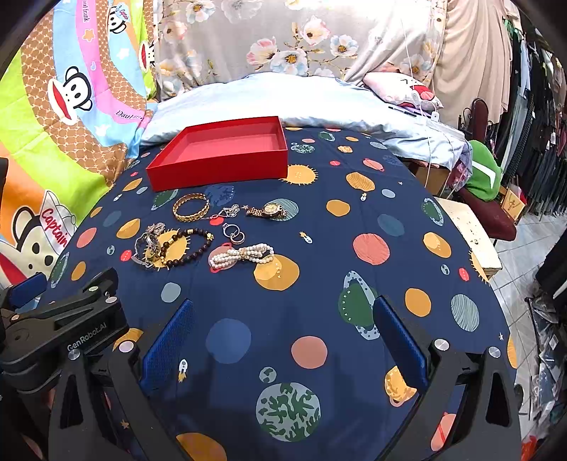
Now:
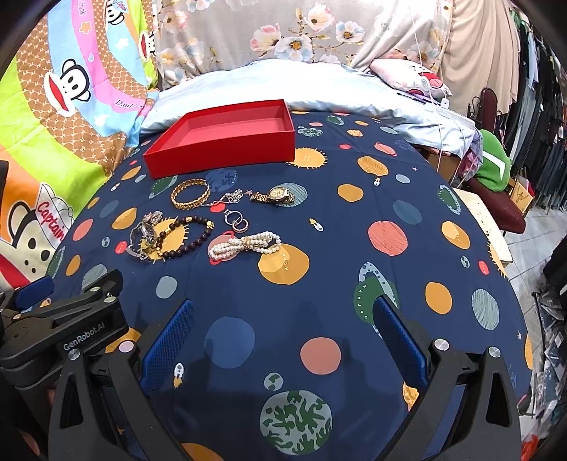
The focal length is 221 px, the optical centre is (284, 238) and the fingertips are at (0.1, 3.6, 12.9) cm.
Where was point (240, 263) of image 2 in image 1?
[237, 271]
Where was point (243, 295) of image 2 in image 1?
[240, 299]
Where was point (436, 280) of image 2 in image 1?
[416, 286]
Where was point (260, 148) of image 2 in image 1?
[256, 166]
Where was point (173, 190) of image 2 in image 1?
[175, 203]
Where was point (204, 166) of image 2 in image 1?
[203, 181]
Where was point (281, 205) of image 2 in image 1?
[275, 220]
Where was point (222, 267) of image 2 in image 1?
[221, 275]
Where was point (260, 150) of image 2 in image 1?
[256, 168]
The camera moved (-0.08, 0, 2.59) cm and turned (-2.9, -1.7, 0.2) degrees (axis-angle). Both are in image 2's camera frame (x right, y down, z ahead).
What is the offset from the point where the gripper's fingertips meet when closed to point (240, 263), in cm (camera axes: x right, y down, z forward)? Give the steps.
Same point in image 1: (237, 271)
Lens distortion: small
With the camera's turn undone = (237, 271) rotated by (2.9, 1.7, -0.2) degrees = (244, 260)
Shift in x = 244 - 240 = 4 px, too small to triangulate
Depth by eye ≈ 20.5 cm
Right of the camera = (x - centre x) · depth / focal length = (240 - 284) · 20.5 / 221 = -4.1 cm
Down from the camera = (y - centre y) · depth / focal length = (263 - 238) · 20.5 / 221 = 2.3 cm
Offset = (right, down, depth) - fingertips = (-4.1, 2.3, 20.5) - (0.1, 3.6, 12.9) = (-4.2, -1.3, 7.6) cm
If I closed now, would that point be between the fingertips? no
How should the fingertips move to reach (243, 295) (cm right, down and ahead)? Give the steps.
Same point in image 1: (240, 299)
Lens distortion: small
With the camera's turn undone = (240, 299) rotated by (2.9, 1.7, -0.2) degrees = (247, 287)
Shift in y = 287 - 295 = -8 px, too small to triangulate
Depth by eye ≈ 18.3 cm
Right of the camera = (x - centre x) · depth / focal length = (243 - 284) · 18.3 / 221 = -3.4 cm
Down from the camera = (y - centre y) · depth / focal length = (295 - 238) · 18.3 / 221 = 4.7 cm
Offset = (right, down, depth) - fingertips = (-3.4, 4.7, 18.3) - (0.1, 3.6, 12.9) = (-3.5, 1.1, 5.4) cm
If I closed now, would that point be between the fingertips? no
